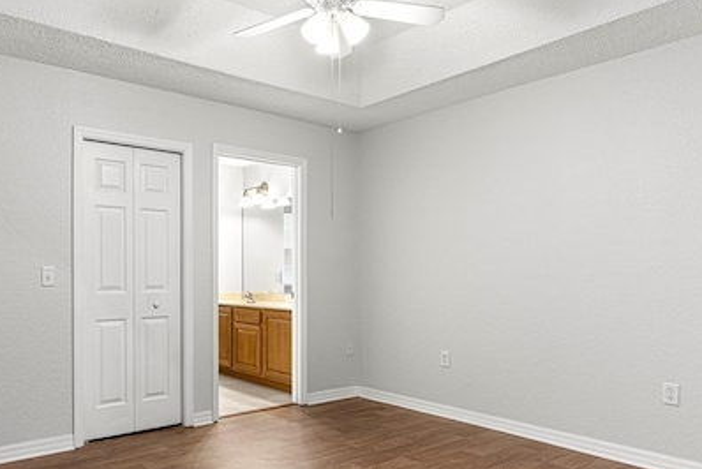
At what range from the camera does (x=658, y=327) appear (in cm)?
364

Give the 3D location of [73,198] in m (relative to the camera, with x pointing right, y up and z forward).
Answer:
(-1.80, 0.24, 3.57)

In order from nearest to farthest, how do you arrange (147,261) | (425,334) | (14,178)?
(14,178) < (147,261) < (425,334)

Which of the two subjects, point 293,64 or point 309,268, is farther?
point 309,268

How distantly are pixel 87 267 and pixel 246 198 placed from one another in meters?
3.36

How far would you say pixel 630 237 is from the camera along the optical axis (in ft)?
12.4

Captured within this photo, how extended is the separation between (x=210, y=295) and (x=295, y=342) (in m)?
1.01

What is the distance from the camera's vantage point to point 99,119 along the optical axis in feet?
12.3

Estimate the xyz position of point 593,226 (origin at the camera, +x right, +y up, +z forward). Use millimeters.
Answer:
(1503, 38, 3936)

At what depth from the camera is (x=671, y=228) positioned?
11.9ft

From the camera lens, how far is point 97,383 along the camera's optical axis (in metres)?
3.69

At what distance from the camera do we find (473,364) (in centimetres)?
448

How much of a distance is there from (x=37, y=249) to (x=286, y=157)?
84.8 inches

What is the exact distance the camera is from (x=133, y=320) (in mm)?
3896

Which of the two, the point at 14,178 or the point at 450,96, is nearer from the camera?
the point at 14,178

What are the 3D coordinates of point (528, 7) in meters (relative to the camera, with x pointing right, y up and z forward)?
(0.99, 1.29, 3.60)

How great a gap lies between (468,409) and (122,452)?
8.34ft

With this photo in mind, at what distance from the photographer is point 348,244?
5323mm

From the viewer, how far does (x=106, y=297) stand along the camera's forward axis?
3.76 metres

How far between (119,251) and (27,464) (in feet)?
4.82

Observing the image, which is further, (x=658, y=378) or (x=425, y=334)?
(x=425, y=334)

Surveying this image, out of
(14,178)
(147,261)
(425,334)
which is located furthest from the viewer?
(425,334)

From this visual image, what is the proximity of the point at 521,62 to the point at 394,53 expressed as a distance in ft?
2.96
